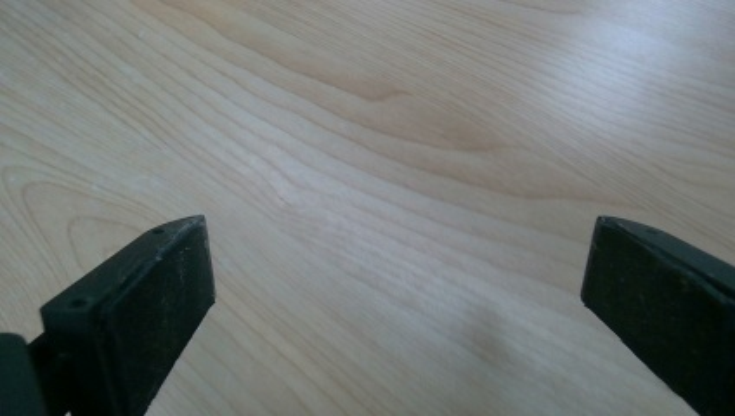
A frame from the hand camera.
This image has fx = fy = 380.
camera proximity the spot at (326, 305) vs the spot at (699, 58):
the spot at (326, 305)
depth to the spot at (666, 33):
18 centimetres
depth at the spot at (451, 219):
15 centimetres
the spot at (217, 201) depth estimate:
15 centimetres
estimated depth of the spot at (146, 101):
18 centimetres
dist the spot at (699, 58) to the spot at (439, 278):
17 centimetres
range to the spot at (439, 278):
14 centimetres
